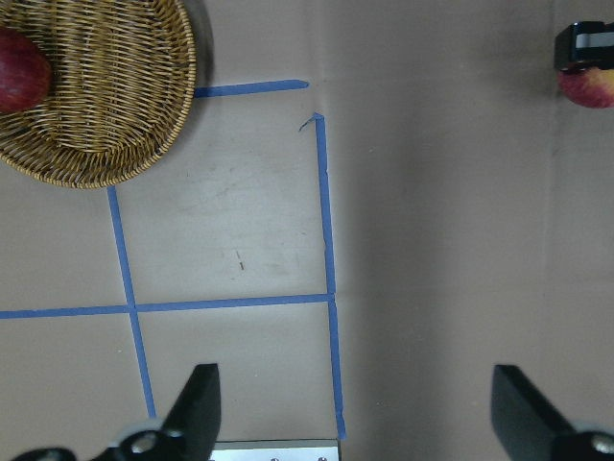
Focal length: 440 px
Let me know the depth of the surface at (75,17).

roughly 45.1 centimetres

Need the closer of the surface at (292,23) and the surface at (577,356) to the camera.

the surface at (292,23)

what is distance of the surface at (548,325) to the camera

roughly 51.2 centimetres

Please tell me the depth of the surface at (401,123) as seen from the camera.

roughly 46.8 centimetres

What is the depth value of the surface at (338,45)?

roughly 45.4 centimetres

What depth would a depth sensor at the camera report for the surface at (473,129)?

roughly 46.5 centimetres

